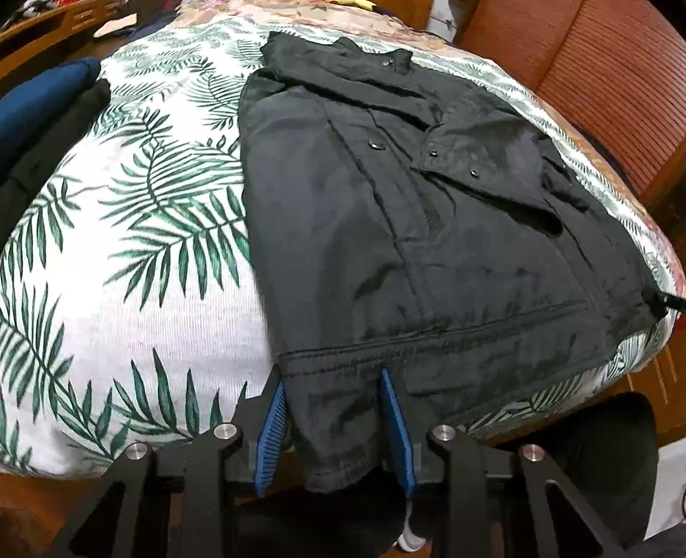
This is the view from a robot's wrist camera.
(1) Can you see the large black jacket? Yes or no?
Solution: yes
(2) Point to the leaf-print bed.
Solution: [112, 277]
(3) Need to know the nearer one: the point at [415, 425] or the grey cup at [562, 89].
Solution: The camera can't see the grey cup from here.
